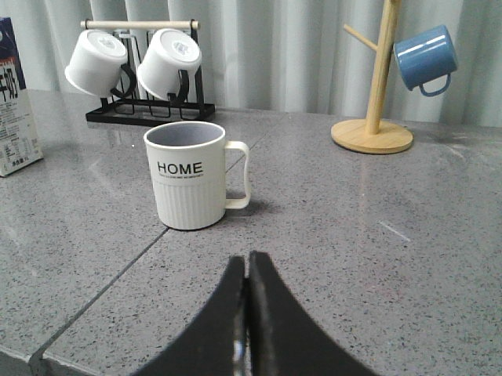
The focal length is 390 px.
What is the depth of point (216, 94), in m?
0.85
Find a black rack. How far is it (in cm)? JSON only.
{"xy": [150, 111], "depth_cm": 79.0}
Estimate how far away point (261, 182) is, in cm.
50.8
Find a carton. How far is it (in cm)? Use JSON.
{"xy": [20, 148], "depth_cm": 54.9}
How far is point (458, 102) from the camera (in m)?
0.72
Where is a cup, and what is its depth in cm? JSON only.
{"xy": [185, 150], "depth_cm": 36.4}
